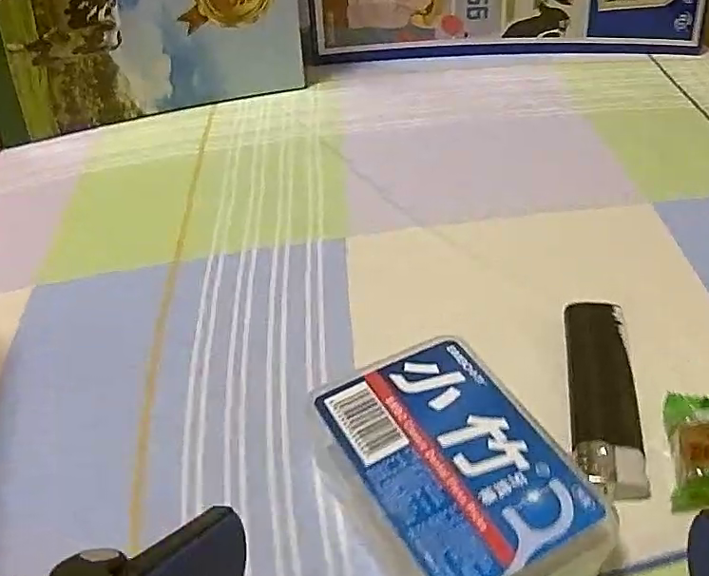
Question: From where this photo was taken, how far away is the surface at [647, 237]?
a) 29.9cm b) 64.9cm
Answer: a) 29.9cm

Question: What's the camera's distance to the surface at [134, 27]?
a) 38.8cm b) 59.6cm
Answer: a) 38.8cm

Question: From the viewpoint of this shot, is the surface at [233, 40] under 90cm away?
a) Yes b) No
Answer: a) Yes

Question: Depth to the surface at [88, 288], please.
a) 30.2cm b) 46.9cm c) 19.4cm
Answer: a) 30.2cm

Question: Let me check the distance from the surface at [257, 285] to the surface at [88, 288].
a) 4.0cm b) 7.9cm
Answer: b) 7.9cm

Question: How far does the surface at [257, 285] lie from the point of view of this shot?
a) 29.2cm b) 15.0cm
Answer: a) 29.2cm

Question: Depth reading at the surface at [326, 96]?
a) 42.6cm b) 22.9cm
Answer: a) 42.6cm

